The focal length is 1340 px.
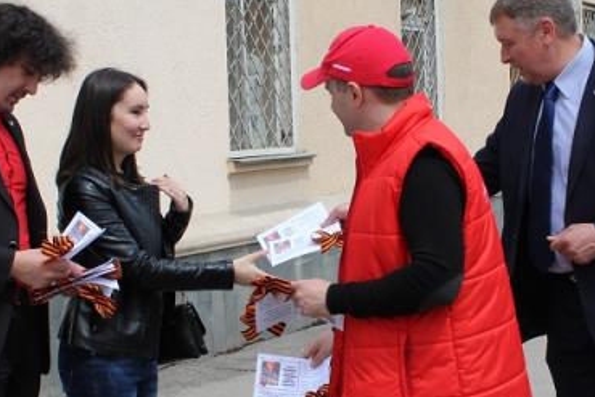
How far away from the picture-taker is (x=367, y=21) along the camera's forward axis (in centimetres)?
1112

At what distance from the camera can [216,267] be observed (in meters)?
3.69

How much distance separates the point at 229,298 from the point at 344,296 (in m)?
6.04

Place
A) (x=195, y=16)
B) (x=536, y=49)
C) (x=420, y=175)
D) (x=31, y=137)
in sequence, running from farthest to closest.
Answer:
(x=195, y=16) → (x=31, y=137) → (x=536, y=49) → (x=420, y=175)

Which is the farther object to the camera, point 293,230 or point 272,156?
point 272,156

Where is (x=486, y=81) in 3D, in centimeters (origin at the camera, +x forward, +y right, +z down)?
(1374, 194, -121)

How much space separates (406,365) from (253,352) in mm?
6156

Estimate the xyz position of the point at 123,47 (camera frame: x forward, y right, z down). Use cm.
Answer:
(833, -106, -92)

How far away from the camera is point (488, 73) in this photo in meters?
13.8

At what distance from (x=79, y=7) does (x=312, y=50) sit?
9.16 ft

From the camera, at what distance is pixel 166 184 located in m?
3.98

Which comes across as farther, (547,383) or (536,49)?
(547,383)

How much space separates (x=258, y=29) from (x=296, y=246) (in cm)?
686

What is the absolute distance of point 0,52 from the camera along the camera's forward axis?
3.53 meters

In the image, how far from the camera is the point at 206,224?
9.01 metres

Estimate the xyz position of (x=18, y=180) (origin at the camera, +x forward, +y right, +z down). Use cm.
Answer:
(372, -76, -5)

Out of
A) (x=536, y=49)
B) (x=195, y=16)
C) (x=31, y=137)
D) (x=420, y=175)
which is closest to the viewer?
(x=420, y=175)

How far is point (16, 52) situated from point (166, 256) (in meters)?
0.84

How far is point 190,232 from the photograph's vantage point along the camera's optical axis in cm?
875

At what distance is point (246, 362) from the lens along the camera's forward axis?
8631mm

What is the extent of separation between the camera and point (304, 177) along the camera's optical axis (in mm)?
10347

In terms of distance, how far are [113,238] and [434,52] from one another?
9.25 meters
